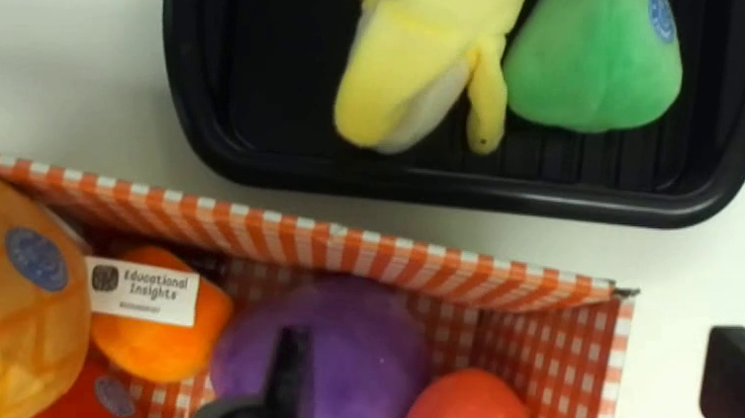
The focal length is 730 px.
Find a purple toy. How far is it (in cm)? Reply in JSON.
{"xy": [372, 359], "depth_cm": 26.2}
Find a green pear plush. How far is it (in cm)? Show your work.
Position in the image: (592, 69)
Endpoints: (511, 47), (674, 23)
Size in the image = √((674 − 511)² + (47 − 23)²) = 165 px
Physical size ≈ 6.0 cm
Depth = focal length × physical size ÷ size in the image = 730 × 6.0 ÷ 165 = 26.5 cm
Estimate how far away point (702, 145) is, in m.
0.313
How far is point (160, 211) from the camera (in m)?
0.236
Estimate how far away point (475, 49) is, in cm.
27.4
